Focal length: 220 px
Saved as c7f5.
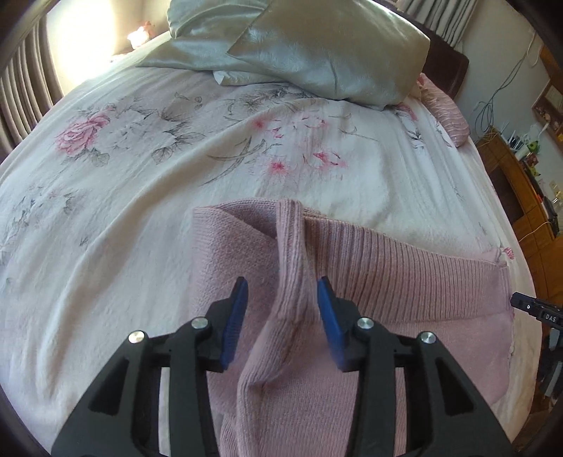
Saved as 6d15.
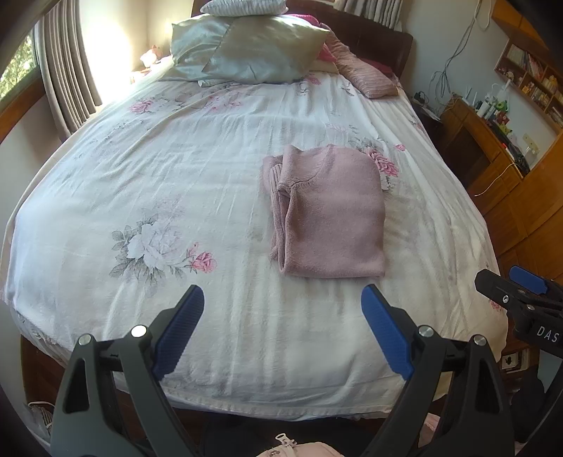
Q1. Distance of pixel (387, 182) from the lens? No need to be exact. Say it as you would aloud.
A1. twenty-one inches

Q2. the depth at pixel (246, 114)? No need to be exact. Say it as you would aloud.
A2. twenty-three inches

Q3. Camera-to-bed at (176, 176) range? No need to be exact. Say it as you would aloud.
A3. seventeen inches

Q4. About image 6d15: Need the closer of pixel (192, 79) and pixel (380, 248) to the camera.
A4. pixel (380, 248)

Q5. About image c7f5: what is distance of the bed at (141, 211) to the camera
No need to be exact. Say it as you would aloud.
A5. six inches

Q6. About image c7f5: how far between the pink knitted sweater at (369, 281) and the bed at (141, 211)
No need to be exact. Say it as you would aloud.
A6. eight inches

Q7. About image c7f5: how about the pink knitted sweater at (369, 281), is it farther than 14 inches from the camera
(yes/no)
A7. no

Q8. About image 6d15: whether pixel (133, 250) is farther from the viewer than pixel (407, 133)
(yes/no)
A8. no

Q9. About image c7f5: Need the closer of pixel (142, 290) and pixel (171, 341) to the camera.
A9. pixel (171, 341)

